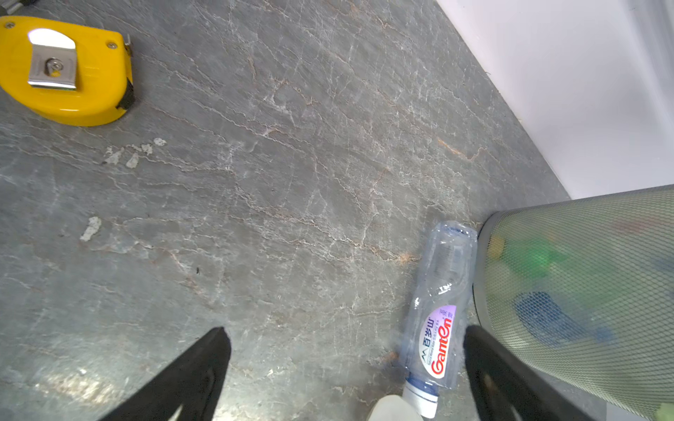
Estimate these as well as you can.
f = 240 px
After mirroring the image horizontally, which of the two has the larger x coordinate, the yellow tape measure at (66,66) or the pink label at (436,332)?
=> the yellow tape measure
Was the camera aimed too far right to have the yellow tape measure at (66,66) centred?
=> yes
Pushing a blind up over this picture from the bottom, which disappears first: the pink label at (436,332) or the yellow tape measure at (66,66)?
=> the pink label
A helper must lay a rope straight from the camera to one object. Which requires the shortest rope, the pink label at (436,332) or the yellow tape measure at (66,66)?
=> the yellow tape measure
If a flash went off at the camera, which object would its light reach last, the pink label at (436,332) or the yellow tape measure at (66,66)?
=> the pink label
Which side of the pink label at (436,332) is its near side to the gripper, left or right, as the camera sees it?
=> left
